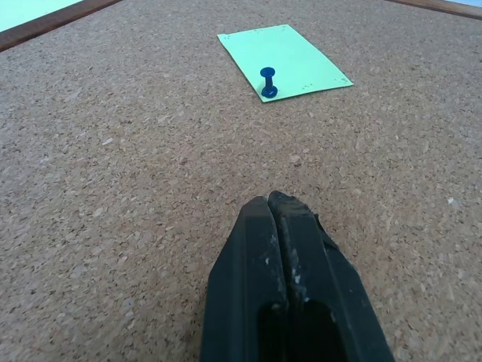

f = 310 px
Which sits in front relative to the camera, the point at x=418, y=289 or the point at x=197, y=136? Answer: Pretty sure it's the point at x=418, y=289.
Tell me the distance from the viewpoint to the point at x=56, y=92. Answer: Around 15.3 cm.
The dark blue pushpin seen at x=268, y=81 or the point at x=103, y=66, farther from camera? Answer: Farther: the point at x=103, y=66
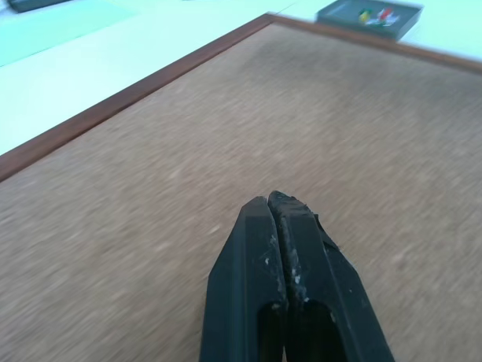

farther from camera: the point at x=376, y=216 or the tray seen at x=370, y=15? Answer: That's the tray seen at x=370, y=15.
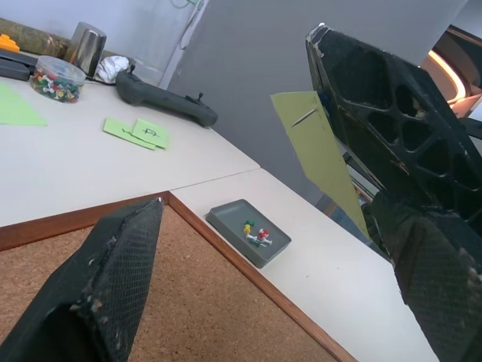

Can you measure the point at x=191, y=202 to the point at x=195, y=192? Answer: It's about 2.9 cm.
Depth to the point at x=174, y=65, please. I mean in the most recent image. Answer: Roughly 87.8 cm.
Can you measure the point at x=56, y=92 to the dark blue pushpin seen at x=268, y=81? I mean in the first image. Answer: About 10.4 cm.
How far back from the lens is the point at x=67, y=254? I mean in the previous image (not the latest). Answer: It's roughly 13.1 cm from the lens.
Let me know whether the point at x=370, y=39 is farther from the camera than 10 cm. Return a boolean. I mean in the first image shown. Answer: True
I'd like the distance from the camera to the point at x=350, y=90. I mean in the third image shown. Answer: Roughly 8.1 cm.
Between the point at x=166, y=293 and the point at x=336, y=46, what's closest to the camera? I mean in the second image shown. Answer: The closer one is the point at x=166, y=293.
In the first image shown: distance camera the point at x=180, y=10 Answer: About 21.9 cm from the camera.
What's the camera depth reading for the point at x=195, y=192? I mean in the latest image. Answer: Depth: 42.1 cm.
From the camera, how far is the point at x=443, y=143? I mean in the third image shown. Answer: I'd estimate 8.0 cm.
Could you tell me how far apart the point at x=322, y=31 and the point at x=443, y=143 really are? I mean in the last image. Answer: Roughly 4.3 cm.
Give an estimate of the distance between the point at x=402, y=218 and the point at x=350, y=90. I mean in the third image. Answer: That's roughly 3.5 cm.
